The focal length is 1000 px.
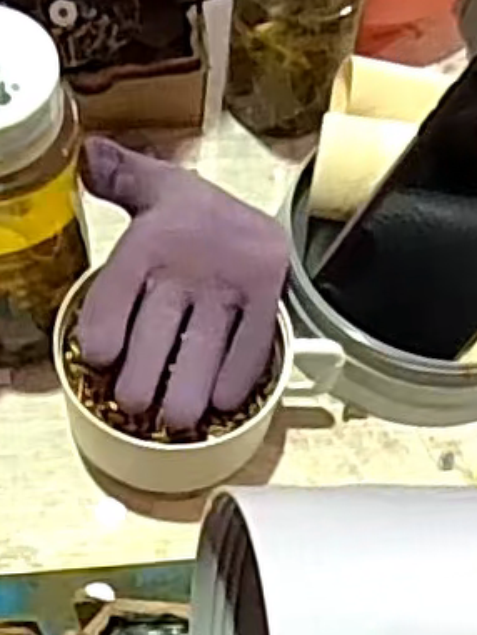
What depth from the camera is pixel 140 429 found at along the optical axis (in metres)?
0.46

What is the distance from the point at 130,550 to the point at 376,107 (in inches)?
10.24

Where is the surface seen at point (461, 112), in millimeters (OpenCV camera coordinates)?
(162, -150, 752)

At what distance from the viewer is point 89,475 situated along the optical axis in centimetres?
50.2

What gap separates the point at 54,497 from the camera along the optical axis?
0.49m

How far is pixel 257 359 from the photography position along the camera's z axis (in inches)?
18.62

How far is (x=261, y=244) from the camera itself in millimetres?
475

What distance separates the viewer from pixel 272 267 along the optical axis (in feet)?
1.56

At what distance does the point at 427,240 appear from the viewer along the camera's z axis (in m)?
0.69

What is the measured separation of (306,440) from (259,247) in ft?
0.37

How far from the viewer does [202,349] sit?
46.5cm

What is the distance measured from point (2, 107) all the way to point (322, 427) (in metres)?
0.24

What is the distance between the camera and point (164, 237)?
18.68 inches

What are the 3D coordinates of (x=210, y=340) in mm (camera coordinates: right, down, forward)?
(-13, 11, 467)

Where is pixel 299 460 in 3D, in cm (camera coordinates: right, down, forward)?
(3.1, 7.4, 52.0)
